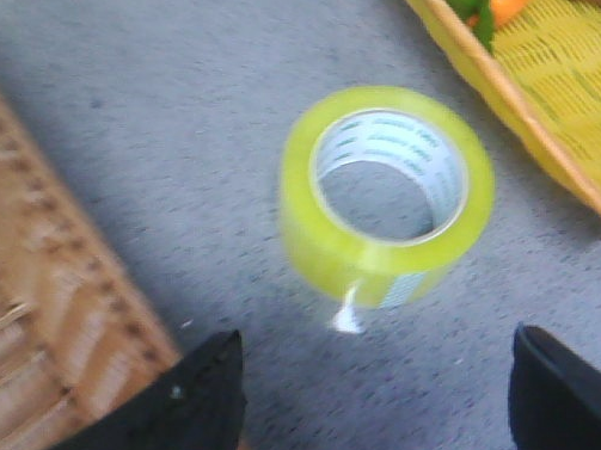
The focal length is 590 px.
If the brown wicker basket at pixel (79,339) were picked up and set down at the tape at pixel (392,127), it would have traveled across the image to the right.
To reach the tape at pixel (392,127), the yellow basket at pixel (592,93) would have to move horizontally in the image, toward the left.
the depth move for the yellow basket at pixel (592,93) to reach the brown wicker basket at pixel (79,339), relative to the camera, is closer
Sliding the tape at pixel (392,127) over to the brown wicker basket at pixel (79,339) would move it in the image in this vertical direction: down.
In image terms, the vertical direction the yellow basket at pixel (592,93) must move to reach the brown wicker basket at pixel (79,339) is down.
